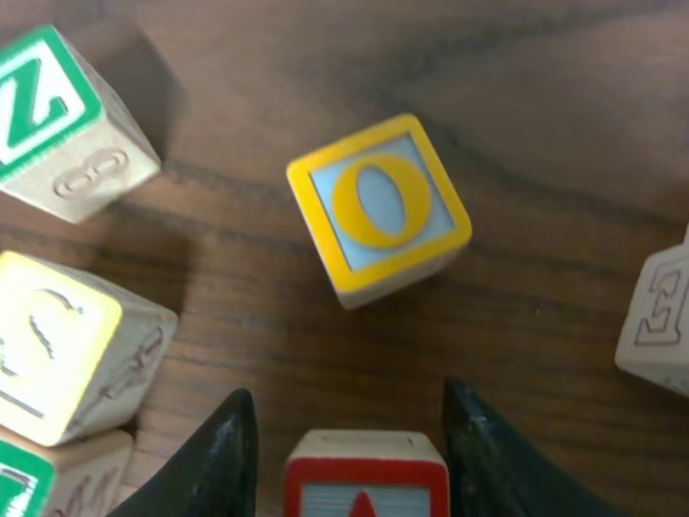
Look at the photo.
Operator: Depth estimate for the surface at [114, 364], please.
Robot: 94 mm.
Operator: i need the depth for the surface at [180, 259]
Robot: 123 mm.
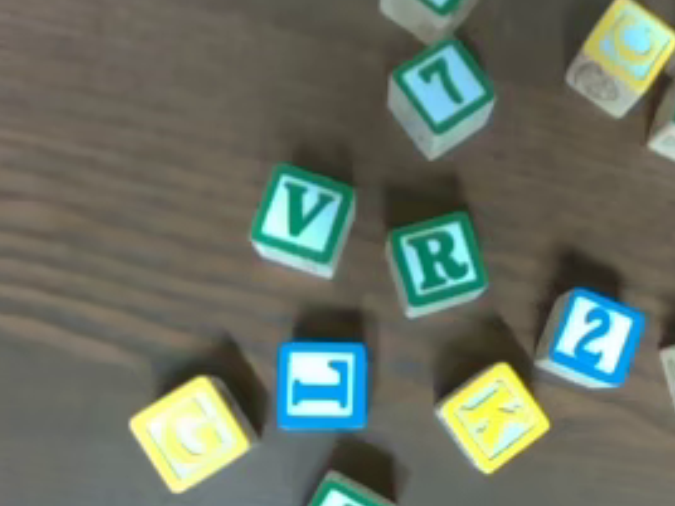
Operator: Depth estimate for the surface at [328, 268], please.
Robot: 302 mm.
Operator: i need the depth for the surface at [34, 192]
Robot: 337 mm.
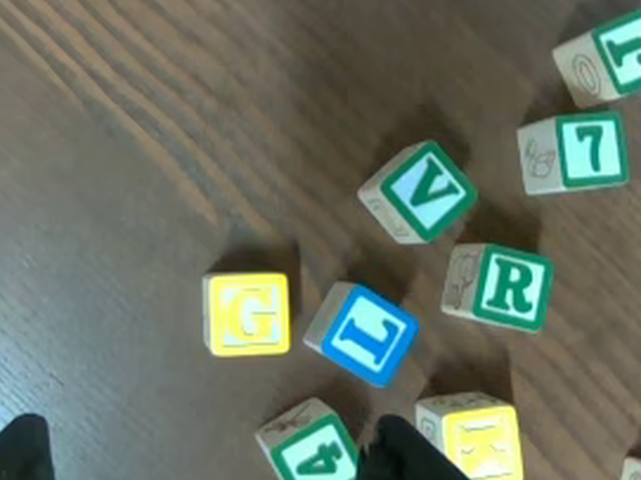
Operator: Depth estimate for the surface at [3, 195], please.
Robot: 299 mm.
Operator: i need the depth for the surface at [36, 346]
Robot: 301 mm.
